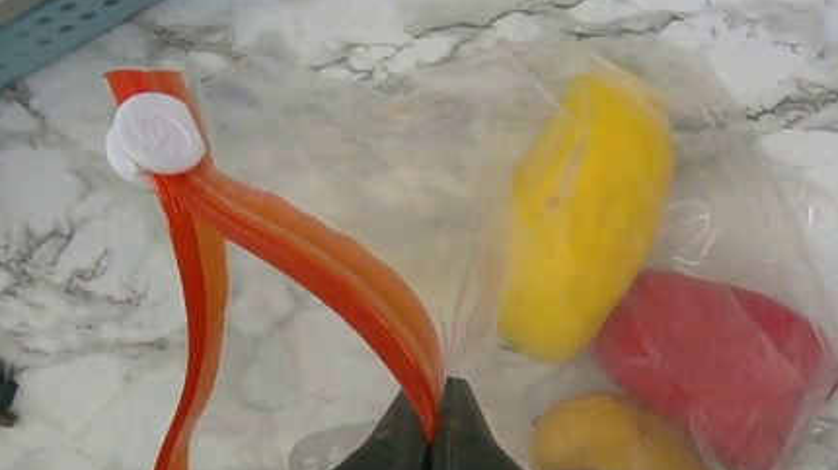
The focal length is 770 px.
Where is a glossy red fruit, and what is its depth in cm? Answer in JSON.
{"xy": [710, 353], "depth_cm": 29.2}
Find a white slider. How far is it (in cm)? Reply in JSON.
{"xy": [164, 143], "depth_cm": 12.2}
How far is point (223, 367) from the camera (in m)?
0.395
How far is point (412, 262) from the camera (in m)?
0.370
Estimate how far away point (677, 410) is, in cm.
29.5
